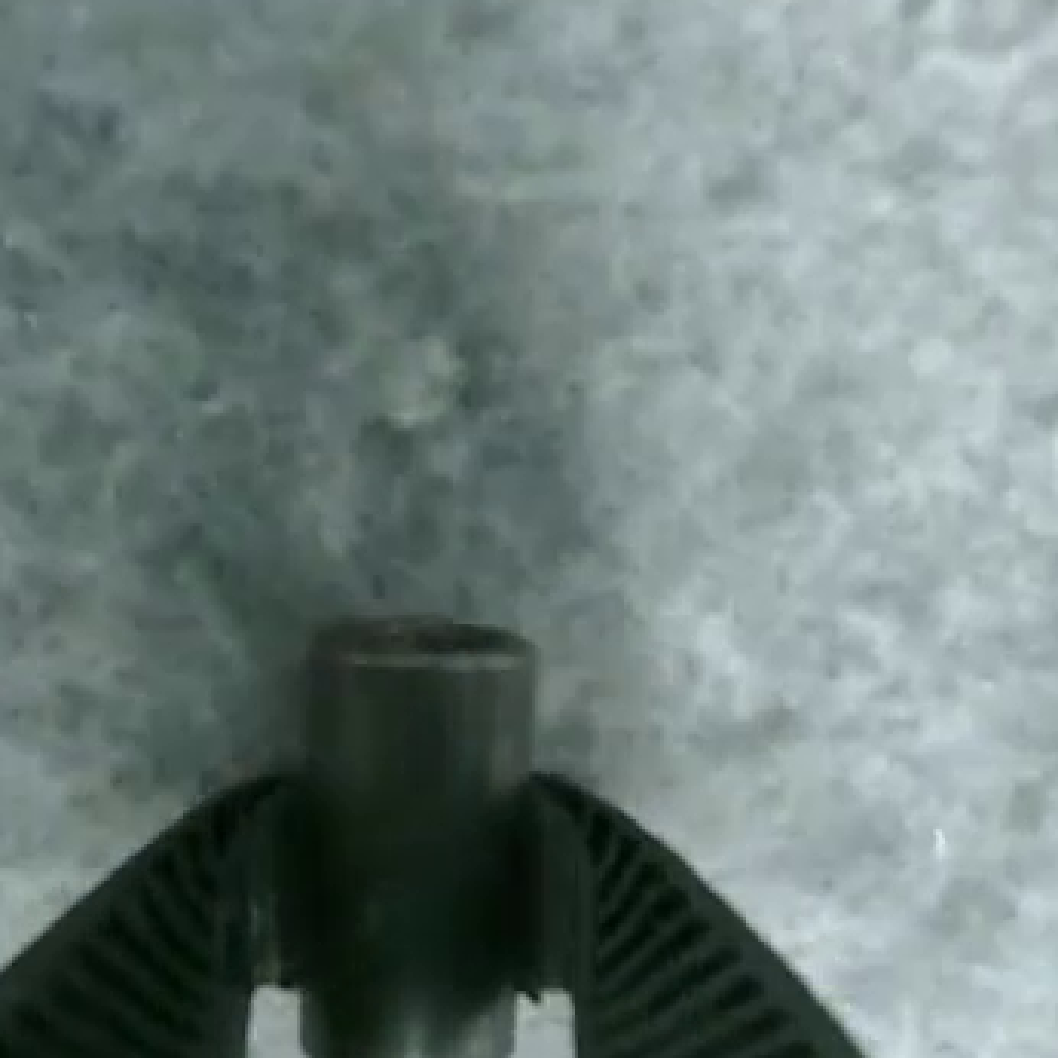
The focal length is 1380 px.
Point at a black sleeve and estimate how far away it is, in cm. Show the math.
Pixel: (417, 738)
Endpoints: (276, 853), (527, 853)
Size in the image = 527 - 276 = 251 px
Real size ~ 2.1 cm
Distance = focal length * real size / size in the image = 1380 * 2.1 / 251 = 11.5 cm
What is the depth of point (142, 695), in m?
0.12
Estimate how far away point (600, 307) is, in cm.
12.7
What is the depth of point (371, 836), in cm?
11.0
